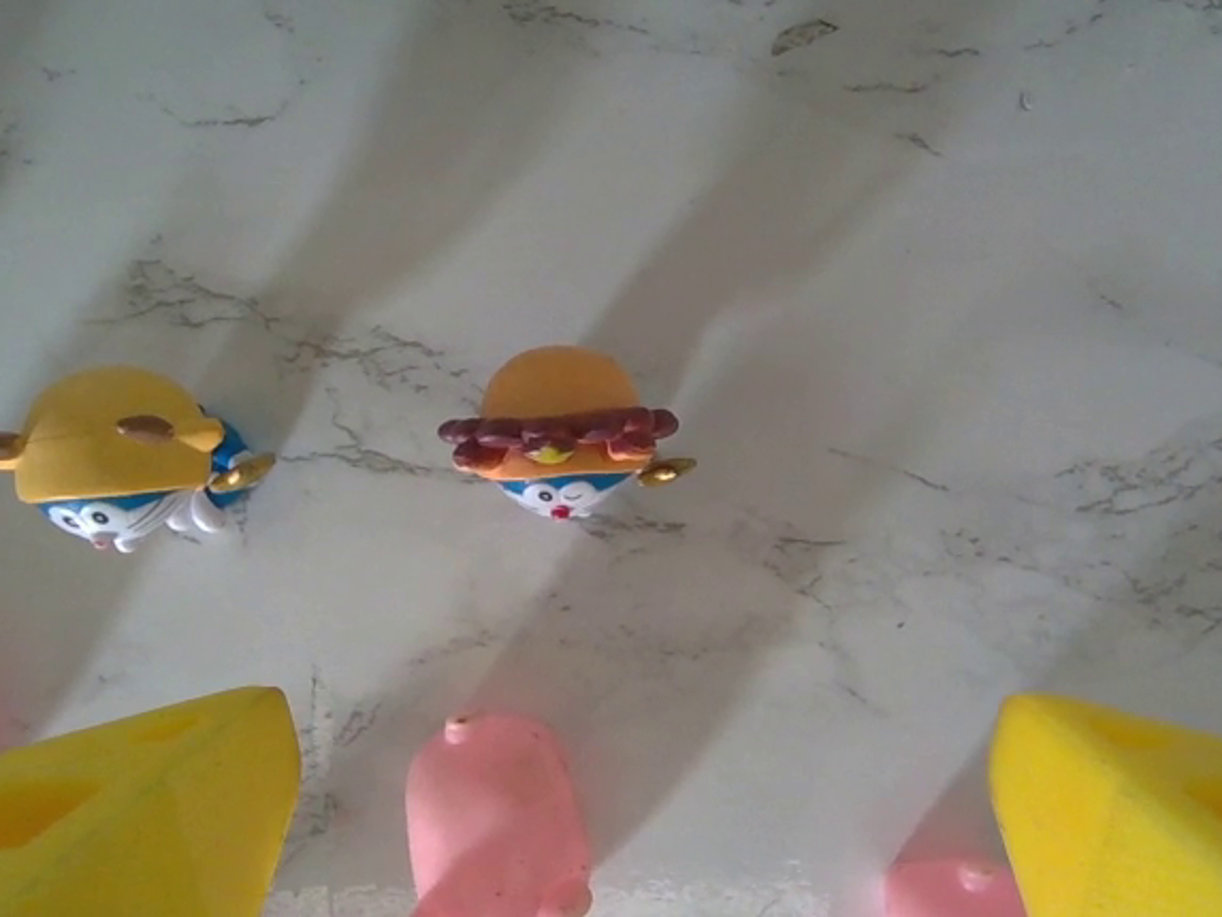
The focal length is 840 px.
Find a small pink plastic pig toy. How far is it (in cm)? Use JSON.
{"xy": [495, 822], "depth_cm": 14.1}
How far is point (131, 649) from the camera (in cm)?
16.7
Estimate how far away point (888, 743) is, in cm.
16.8
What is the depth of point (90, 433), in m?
0.129
